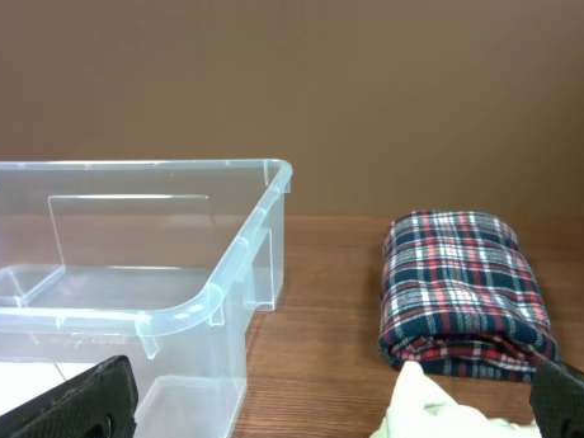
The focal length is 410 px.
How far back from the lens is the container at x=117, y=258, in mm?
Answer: 502 millimeters.
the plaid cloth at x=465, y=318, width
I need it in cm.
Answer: 13.7 centimeters.
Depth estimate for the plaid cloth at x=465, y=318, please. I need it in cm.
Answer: 32.3 centimeters.
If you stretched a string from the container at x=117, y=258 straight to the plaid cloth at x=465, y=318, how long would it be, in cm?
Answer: 41.5 centimeters.
